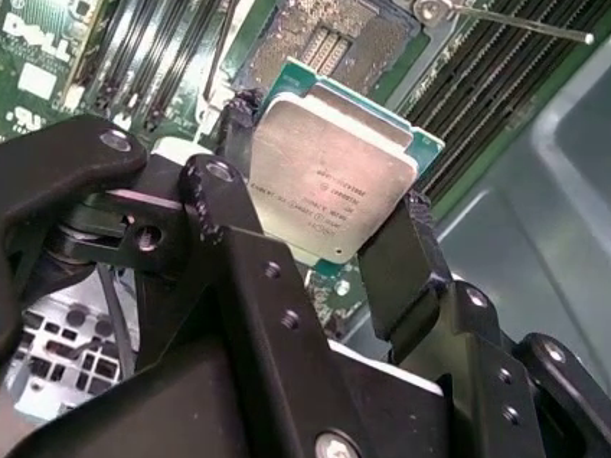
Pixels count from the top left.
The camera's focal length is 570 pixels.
(1) Need to know the nearer one: the surface at [329, 235] or the surface at [592, 136].
Solution: The surface at [329, 235].
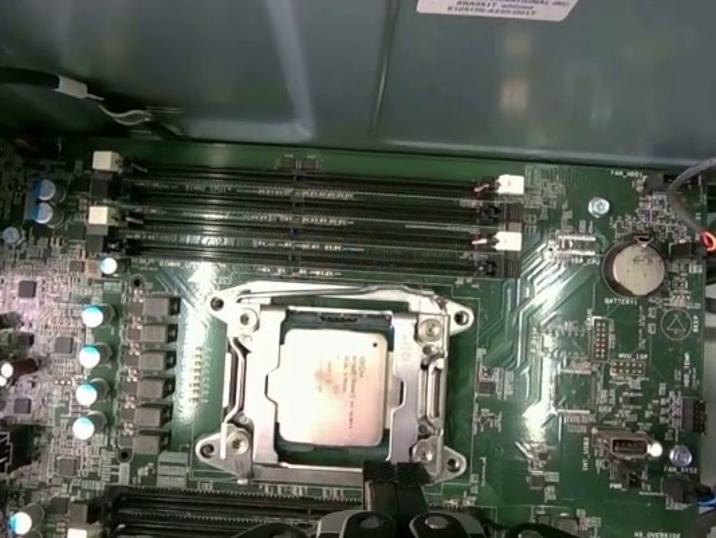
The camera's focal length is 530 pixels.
(2) Need to know the nearer one: the surface at [346, 357] or the surface at [99, 83].
Solution: The surface at [99, 83].
